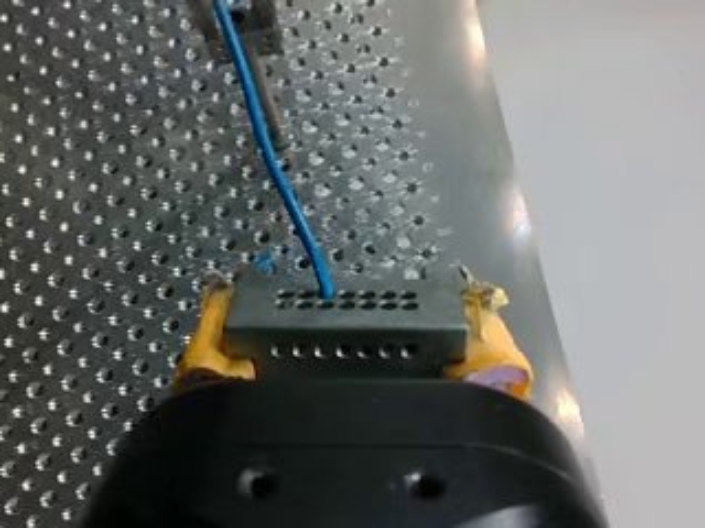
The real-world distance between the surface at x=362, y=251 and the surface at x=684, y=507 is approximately 23.4 centimeters.
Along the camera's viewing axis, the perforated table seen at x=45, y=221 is 40.8 centimeters out.
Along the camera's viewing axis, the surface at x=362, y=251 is 39.4 centimeters out.
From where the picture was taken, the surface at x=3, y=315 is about 39.7 centimeters away.
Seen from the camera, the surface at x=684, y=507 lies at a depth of 37.6 centimeters.
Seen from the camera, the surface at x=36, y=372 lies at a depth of 39.0 centimeters.
